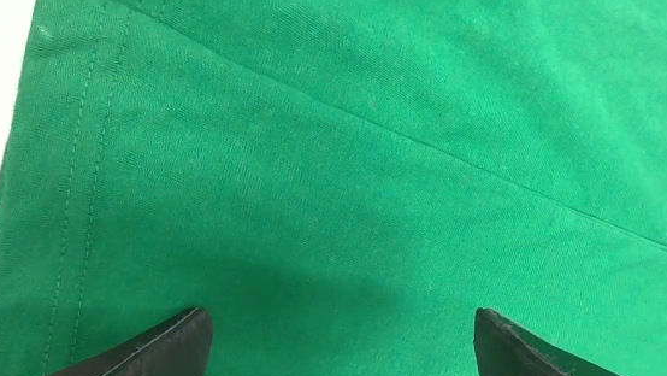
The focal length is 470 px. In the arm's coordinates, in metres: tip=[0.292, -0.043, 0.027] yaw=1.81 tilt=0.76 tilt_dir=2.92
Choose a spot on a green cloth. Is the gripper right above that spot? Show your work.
Green cloth: at (340, 150)
Going straight down, the gripper lands at: (319, 301)
Offset right in the picture ≈ 0.008 m
Offset up in the picture ≈ 0.053 m
Picture right, in the arm's axes = (cos(yaw), sin(yaw)) = (cos(1.81), sin(1.81)) = (-0.237, 0.972)
Picture up, in the arm's axes = (-sin(yaw), cos(yaw)) = (-0.972, -0.237)
Move = offset right × picture right + offset up × picture up = 0.008 × (-0.237, 0.972) + 0.053 × (-0.972, -0.237) = (-0.053, -0.005) m
Goal = tip + move = (0.292, -0.043) + (-0.053, -0.005) = (0.239, -0.048) m
Distance to move = √((-0.053)² + (-0.005)²) = 0.053 m
Lined up (within 0.02 m)? 0.053 ≥ 0.02, so no
